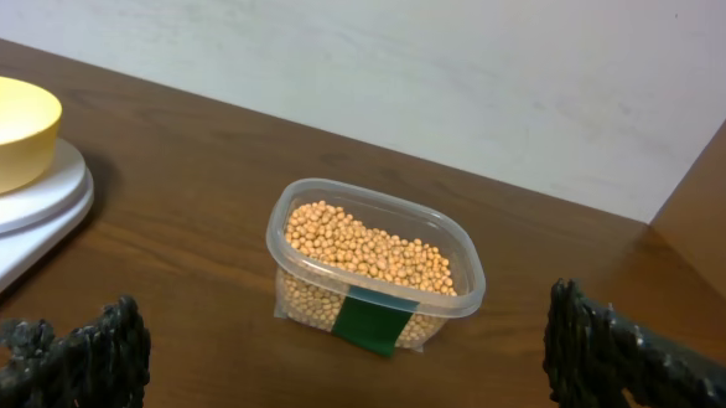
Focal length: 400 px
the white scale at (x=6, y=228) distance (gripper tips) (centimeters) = 27.4
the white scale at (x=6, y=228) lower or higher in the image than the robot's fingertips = higher
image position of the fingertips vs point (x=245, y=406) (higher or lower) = higher
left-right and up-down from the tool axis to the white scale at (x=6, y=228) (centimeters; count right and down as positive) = [-21.8, 6.0]
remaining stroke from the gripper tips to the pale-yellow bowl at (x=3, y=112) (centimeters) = 24.0
